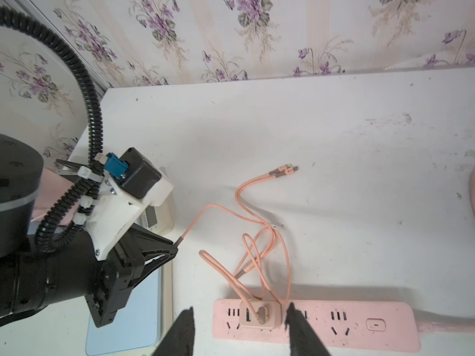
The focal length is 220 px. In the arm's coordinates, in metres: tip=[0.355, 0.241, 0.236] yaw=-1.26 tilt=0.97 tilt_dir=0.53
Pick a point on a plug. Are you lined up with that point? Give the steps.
Plug: pixel (266, 308)
Where the gripper would land if lowered vertically: (292, 318)
Error right in the image ≈ -0.027 m
Error up in the image ≈ 0.011 m
Image right, in the arm's axes = (cos(yaw), sin(yaw)) = (cos(-1.26), sin(-1.26)) = (0.306, -0.952)
Image up, in the arm's axes = (-sin(yaw), cos(yaw)) = (0.952, 0.306)
Move = error right × image right + error up × image up = -0.027 × (0.306, -0.952) + 0.011 × (0.952, 0.306) = (0.002, 0.029) m
Target = tip + move = (0.355, 0.241) + (0.002, 0.029) = (0.357, 0.270) m
Length of the move = √(0.002² + 0.029²) = 0.029 m
Lined up (within 0.02 m)? 0.029 ≥ 0.02, so no
